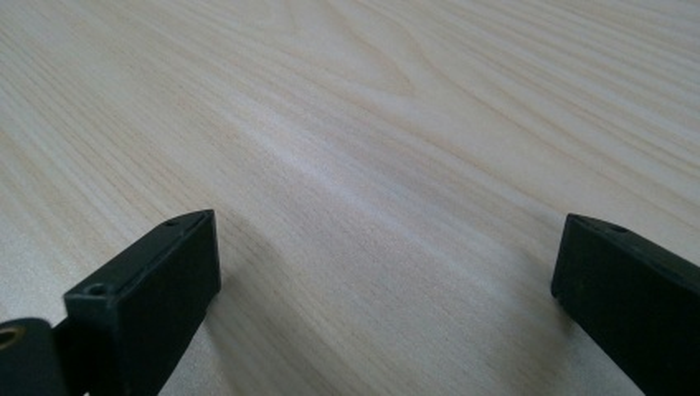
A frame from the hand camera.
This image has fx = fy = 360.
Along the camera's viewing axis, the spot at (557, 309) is 9.5 centimeters out.
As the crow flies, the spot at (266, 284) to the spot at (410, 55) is 10.0 centimeters.
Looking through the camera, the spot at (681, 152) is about 11.7 centimeters away.
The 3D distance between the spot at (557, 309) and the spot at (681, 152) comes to 7.3 centimeters.
